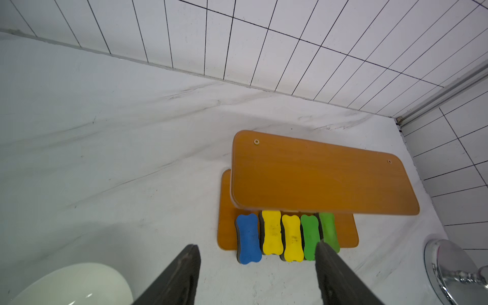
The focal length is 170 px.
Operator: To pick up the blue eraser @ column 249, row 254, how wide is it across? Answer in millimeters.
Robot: approximately 35 mm
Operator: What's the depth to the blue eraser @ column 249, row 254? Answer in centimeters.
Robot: approximately 27.0 cm
